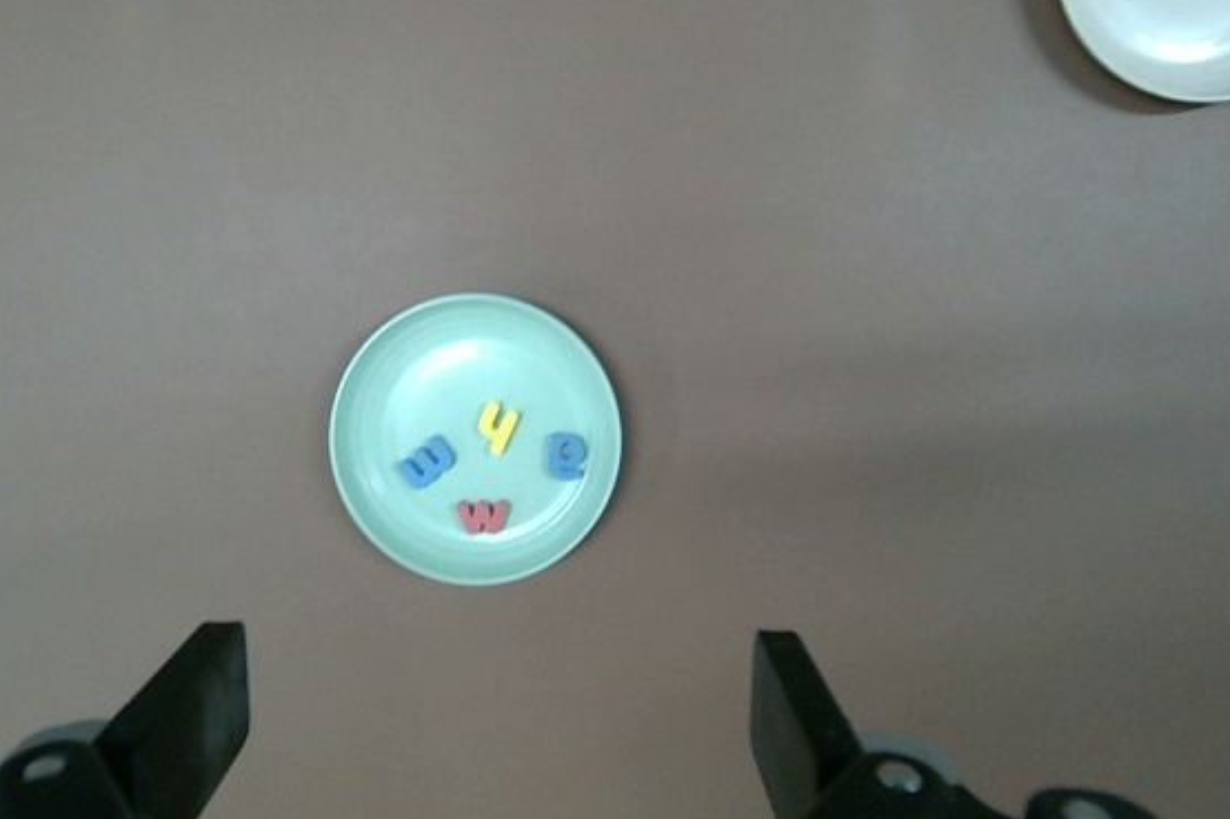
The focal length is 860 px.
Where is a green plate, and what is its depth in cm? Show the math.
Pixel: (418, 422)
Edges: (440, 298), (511, 580)
Apparent span = sqrt((511 - 440)^2 + (580 - 298)^2) = 291 px
Real span: about 20.0 cm
Depth = focal length * real span / apparent span = 860 * 20.0 / 291 = 59.1 cm
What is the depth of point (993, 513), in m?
0.604
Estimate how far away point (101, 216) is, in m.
0.609
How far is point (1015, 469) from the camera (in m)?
0.602
